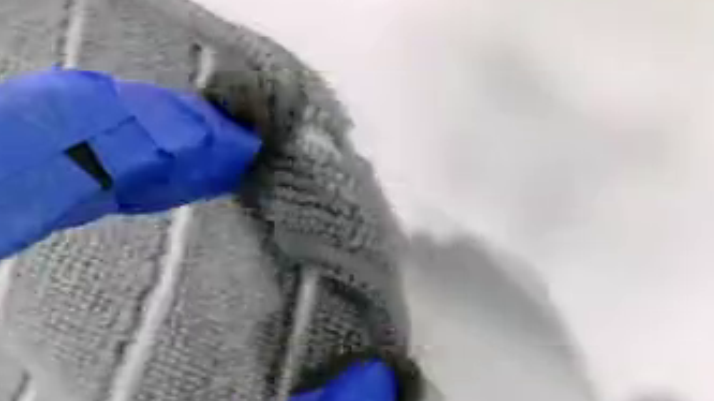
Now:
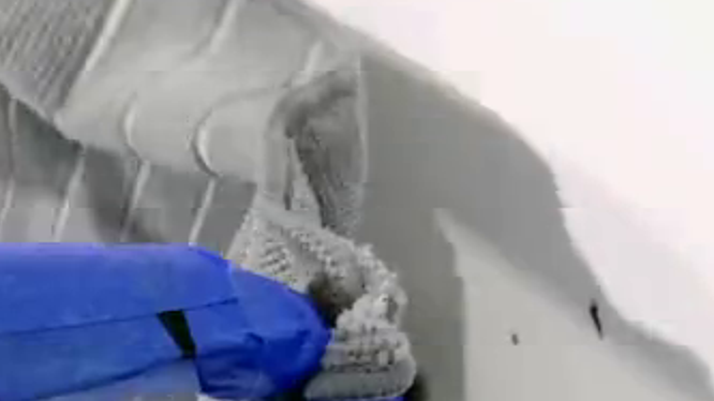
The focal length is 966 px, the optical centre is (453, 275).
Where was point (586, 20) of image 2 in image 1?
out of view
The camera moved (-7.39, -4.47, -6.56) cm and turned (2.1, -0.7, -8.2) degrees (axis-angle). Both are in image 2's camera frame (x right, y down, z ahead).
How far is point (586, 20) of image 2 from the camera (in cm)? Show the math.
In image 1: out of view, so can't triangulate
Estimated depth ~ 22.5 cm
